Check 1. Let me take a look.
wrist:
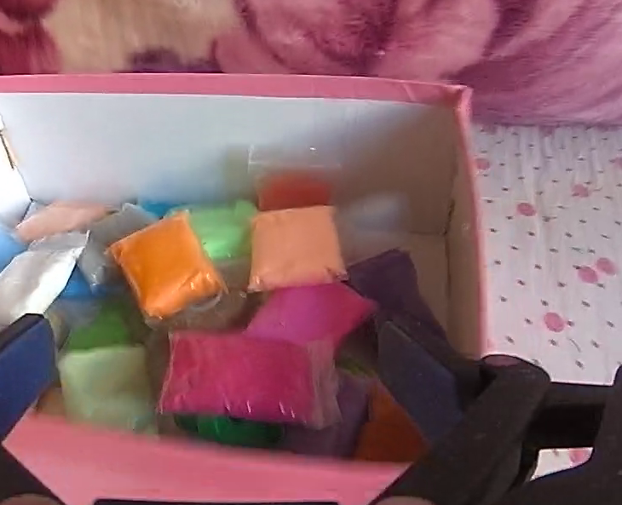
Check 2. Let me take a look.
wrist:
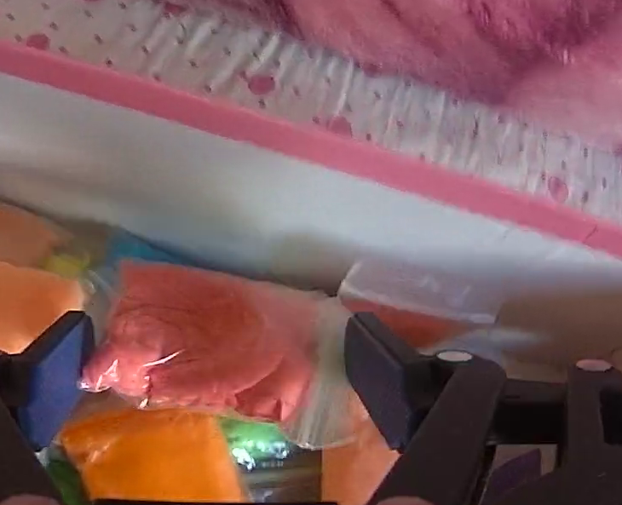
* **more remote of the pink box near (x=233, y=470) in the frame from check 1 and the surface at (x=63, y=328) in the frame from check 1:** surface at (x=63, y=328) in the frame from check 1
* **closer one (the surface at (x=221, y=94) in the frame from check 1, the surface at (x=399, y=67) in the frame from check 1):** surface at (x=221, y=94) in the frame from check 1
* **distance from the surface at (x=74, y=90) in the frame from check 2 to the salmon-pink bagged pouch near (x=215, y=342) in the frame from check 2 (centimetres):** 7.0
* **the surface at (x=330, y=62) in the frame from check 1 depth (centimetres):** 40.4
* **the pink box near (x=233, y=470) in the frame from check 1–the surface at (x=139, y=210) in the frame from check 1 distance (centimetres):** 20.7
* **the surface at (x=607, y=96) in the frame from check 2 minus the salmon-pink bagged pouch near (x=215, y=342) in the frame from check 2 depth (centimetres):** 10.1
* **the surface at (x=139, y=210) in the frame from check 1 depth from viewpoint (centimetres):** 35.2
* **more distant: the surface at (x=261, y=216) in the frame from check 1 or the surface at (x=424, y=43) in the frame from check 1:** surface at (x=424, y=43) in the frame from check 1
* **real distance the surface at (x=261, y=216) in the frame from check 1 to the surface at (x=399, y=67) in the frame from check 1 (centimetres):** 15.3
